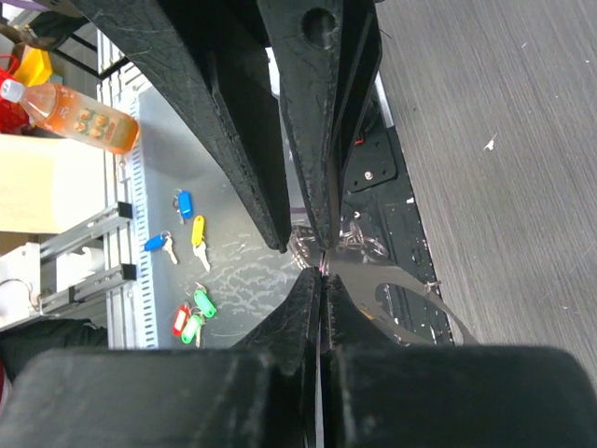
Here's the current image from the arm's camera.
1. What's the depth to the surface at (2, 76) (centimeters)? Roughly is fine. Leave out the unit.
252
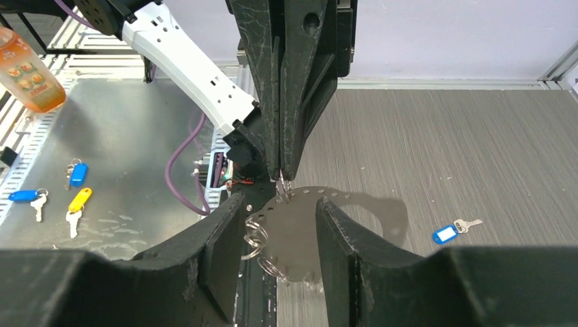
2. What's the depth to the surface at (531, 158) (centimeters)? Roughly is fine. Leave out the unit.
59
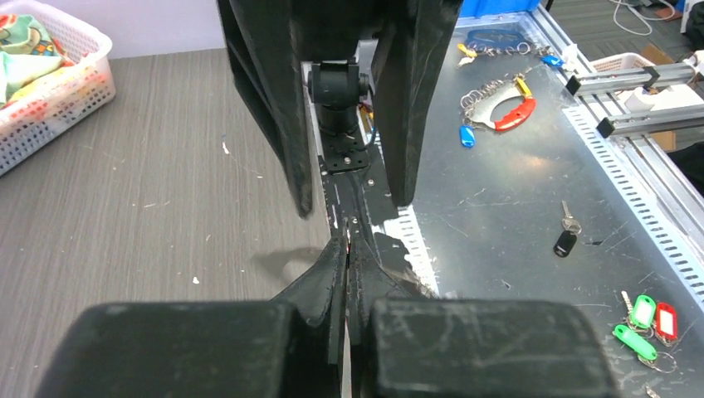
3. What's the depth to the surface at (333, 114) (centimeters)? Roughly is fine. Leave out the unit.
57
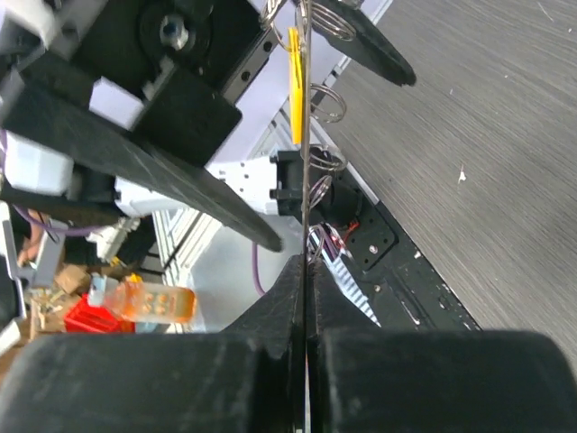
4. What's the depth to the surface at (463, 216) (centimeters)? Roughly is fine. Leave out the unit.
44
